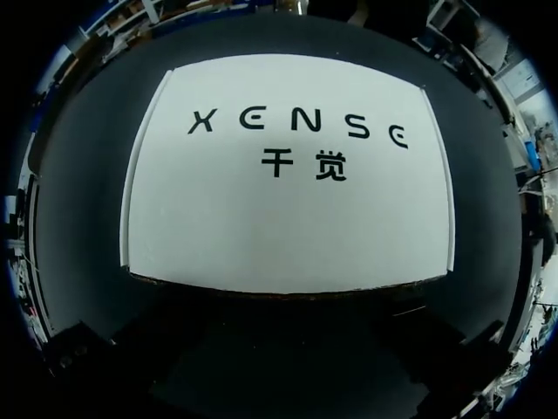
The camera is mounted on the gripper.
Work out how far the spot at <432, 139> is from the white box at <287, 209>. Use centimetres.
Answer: Roughly 11.6 cm.
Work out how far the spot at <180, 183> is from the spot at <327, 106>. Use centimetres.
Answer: Roughly 9.1 cm.
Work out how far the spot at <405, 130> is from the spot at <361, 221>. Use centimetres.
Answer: Roughly 7.1 cm.
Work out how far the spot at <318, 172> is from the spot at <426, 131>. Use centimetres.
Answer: Roughly 9.4 cm.
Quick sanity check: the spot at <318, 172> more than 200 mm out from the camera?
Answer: No.
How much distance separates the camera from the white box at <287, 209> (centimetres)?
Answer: Roughly 8.3 cm.
